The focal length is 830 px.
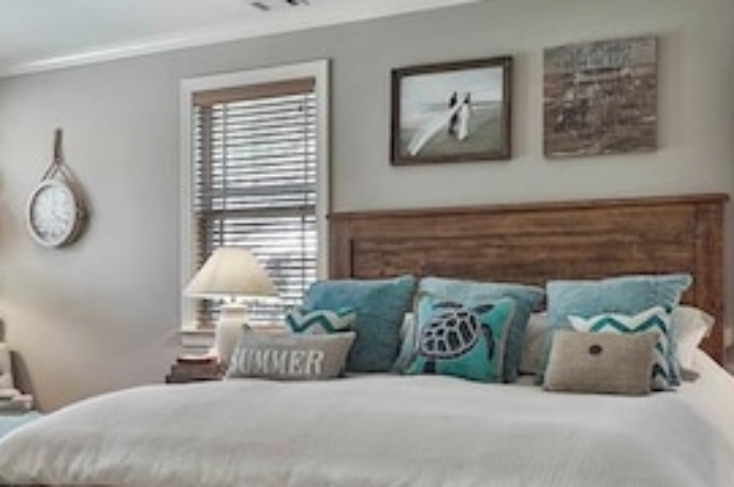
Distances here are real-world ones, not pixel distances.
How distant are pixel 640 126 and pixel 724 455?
79.5 inches

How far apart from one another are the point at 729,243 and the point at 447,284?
4.17 ft

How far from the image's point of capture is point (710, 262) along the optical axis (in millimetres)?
3645

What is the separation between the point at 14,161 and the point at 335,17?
8.32ft

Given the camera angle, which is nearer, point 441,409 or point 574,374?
point 441,409

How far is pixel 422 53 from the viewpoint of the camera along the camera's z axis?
4461 mm

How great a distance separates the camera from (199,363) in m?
4.48

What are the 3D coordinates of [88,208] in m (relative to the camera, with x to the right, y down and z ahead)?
(-1.77, -0.21, 5.44)

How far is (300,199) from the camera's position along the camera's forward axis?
479 centimetres

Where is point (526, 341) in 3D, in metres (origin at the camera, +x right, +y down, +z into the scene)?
(0.64, 0.40, 3.29)

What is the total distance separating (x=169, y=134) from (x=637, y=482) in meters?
4.06

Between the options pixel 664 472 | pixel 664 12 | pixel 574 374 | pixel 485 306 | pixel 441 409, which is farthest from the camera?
pixel 664 12

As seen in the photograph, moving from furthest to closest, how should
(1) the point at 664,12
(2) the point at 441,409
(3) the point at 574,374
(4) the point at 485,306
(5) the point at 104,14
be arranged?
(5) the point at 104,14, (1) the point at 664,12, (4) the point at 485,306, (3) the point at 574,374, (2) the point at 441,409

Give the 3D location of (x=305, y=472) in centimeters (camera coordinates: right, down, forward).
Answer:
(-15, 58, 207)

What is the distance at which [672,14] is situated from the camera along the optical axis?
3.86 meters

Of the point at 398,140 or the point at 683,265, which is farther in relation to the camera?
the point at 398,140

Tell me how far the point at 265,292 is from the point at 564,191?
5.26 ft

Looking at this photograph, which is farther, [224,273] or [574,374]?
[224,273]

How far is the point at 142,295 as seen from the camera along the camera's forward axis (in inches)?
205

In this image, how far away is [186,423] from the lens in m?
2.34

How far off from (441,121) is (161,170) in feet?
6.08

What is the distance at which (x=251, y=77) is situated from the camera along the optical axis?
4.94 meters

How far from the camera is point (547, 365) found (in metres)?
2.91
